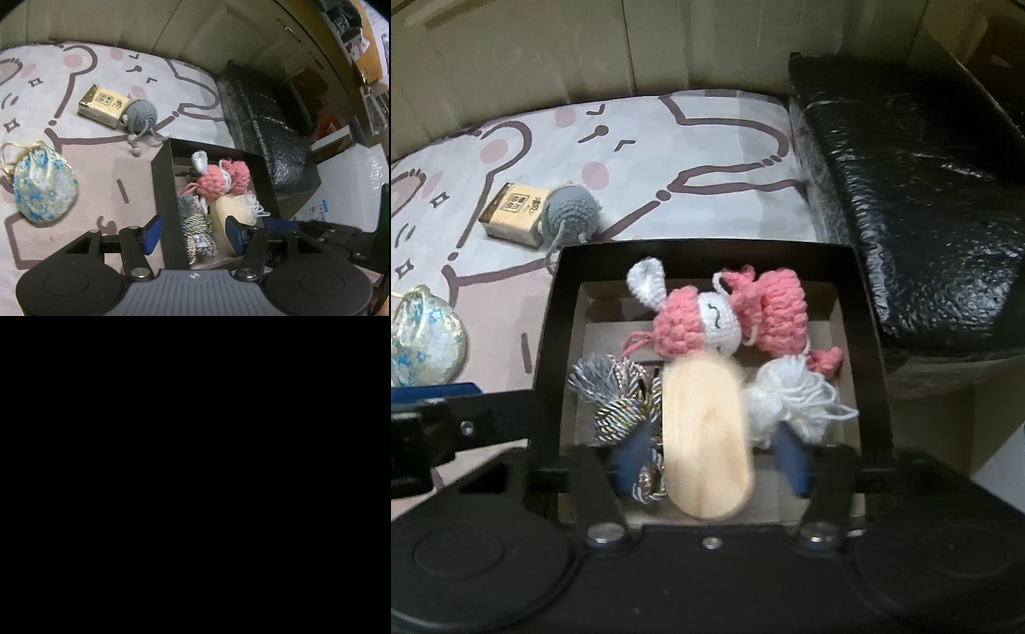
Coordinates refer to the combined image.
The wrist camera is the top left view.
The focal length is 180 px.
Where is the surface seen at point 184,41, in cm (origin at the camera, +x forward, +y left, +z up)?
(31.9, 1.6, 29.7)

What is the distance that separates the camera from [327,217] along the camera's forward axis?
0.34 metres

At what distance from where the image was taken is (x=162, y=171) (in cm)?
23.8

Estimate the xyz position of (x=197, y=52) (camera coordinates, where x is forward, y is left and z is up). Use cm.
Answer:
(34.5, -1.4, 28.4)

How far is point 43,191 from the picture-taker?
5.89 inches

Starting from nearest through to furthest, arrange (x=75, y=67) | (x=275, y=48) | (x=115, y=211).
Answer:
(x=115, y=211) → (x=75, y=67) → (x=275, y=48)

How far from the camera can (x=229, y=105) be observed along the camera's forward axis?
431mm

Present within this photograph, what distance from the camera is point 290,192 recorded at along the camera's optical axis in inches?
13.05

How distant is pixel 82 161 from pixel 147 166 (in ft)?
0.33

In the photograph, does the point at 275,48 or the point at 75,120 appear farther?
the point at 275,48

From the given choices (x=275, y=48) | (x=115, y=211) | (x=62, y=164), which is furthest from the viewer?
(x=275, y=48)

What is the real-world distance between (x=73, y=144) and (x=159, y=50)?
288 mm

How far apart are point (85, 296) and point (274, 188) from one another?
13.19 inches

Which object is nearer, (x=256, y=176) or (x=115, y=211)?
(x=115, y=211)

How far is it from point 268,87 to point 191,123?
27.5 cm

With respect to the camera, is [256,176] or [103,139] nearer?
[103,139]

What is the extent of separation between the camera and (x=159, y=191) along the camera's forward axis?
238mm

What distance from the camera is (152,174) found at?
263 millimetres

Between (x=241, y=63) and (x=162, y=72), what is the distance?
0.645 ft

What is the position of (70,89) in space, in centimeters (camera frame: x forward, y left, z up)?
(24.3, 22.1, 15.5)

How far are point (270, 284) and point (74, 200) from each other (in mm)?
228

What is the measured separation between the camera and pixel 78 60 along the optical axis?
0.27 meters

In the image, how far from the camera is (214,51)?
1.113 feet
